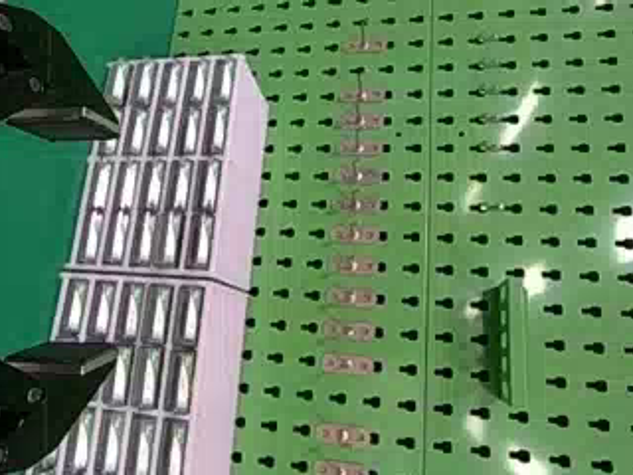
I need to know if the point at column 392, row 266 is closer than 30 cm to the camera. No.
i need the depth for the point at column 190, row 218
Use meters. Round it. 0.56 m.
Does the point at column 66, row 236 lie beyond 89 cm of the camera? No.
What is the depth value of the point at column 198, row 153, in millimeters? 590 mm.
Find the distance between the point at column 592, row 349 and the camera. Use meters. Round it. 0.61 m.
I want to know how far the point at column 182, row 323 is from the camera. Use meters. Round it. 0.53 m.
